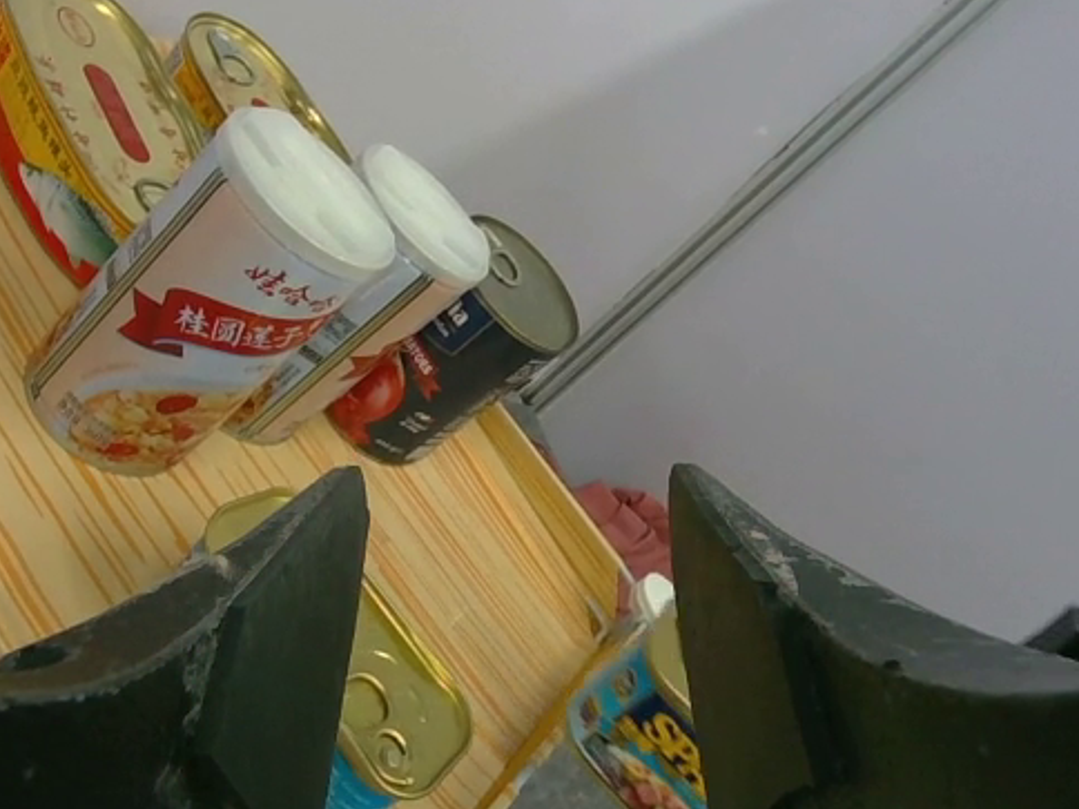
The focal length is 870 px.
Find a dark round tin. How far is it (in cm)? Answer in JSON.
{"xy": [516, 322], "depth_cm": 37.1}
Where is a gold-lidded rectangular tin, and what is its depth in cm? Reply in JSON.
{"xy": [90, 128], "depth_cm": 33.7}
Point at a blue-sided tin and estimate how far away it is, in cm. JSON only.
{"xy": [629, 723], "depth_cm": 28.4}
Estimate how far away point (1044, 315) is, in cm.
84.2
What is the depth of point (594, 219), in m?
0.943
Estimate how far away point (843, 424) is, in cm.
94.5
